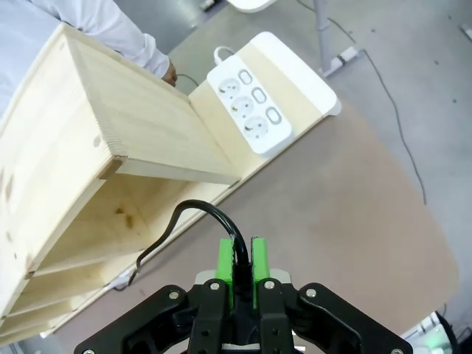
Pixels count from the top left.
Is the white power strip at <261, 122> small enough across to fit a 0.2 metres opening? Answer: yep
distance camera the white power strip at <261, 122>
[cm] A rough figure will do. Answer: 40 centimetres
